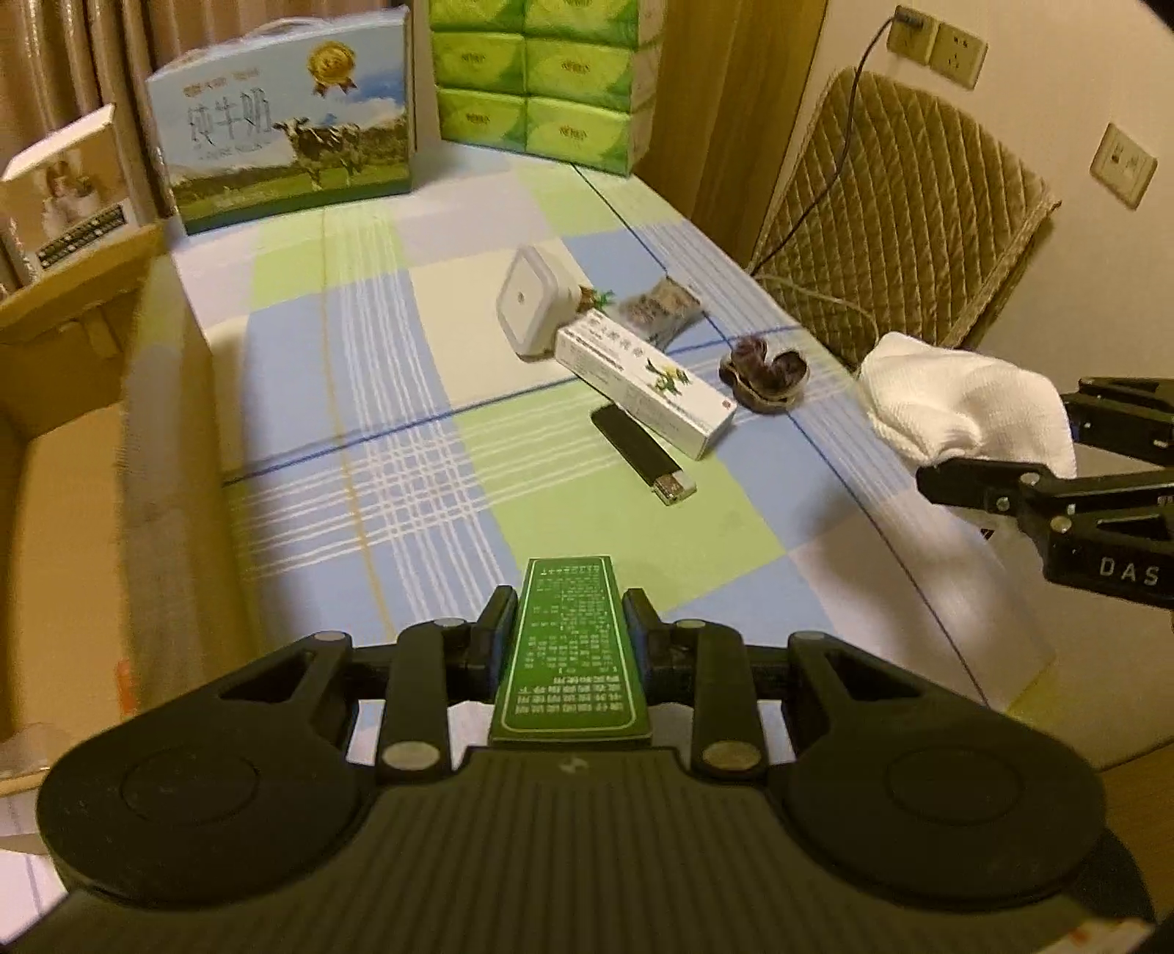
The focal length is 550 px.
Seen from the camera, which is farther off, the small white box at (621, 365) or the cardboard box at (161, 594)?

The small white box

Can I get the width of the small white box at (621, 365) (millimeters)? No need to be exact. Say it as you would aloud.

Forty-six millimetres

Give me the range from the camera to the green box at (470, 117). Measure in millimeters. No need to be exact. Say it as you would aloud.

Five hundred seventy-eight millimetres

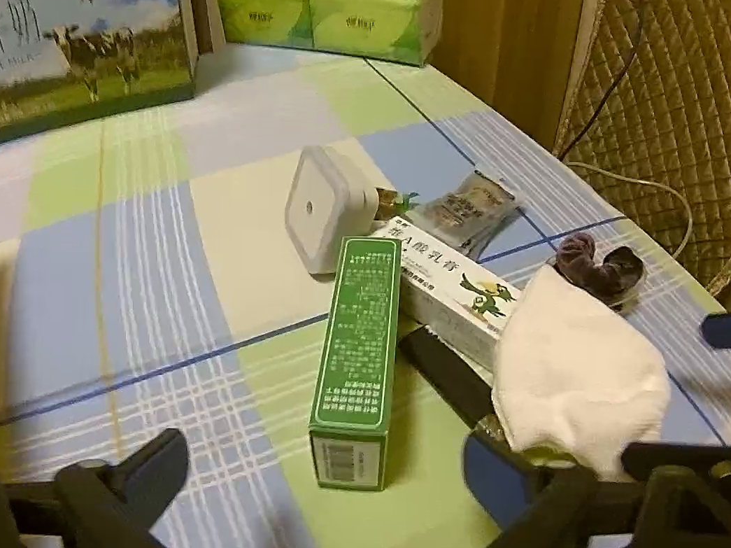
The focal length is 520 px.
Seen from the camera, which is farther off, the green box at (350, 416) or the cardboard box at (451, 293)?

The cardboard box

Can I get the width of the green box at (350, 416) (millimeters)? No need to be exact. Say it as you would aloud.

Thirty millimetres

